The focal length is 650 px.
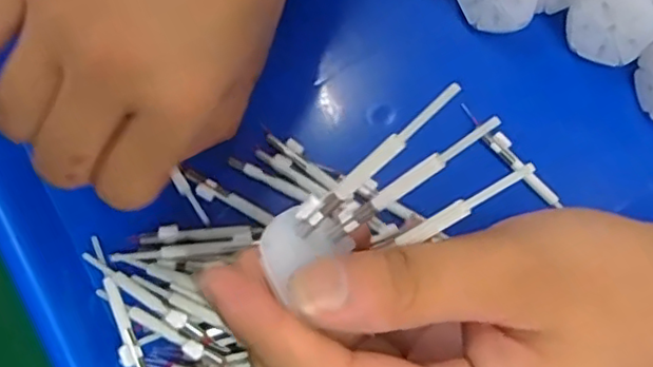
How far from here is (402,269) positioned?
178mm

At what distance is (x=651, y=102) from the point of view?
0.29m

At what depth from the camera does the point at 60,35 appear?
0.701 ft

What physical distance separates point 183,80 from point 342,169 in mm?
96

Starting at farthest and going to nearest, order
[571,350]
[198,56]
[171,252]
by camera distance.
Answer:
[171,252], [198,56], [571,350]

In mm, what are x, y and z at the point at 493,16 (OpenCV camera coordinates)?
(77, -77, 292)

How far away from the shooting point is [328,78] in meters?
0.30

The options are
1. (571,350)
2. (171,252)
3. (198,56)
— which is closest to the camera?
(571,350)

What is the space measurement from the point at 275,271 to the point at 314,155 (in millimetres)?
118

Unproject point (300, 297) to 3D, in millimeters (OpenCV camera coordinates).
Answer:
(-7, 30, 175)

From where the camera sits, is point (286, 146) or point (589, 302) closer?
point (589, 302)

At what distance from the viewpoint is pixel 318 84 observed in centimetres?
29.9

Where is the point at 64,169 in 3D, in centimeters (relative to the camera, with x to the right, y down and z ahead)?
(-9.3, -0.5, 23.6)

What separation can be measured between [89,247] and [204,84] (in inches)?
4.38

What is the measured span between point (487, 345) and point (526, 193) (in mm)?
123

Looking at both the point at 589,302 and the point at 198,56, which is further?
the point at 198,56

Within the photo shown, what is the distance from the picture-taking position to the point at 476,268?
0.18 m

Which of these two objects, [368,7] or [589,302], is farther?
[368,7]

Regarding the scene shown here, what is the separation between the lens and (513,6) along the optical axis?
0.28 meters

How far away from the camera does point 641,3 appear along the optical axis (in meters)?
0.27

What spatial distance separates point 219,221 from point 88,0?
0.12 meters

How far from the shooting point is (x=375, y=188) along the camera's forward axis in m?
0.29
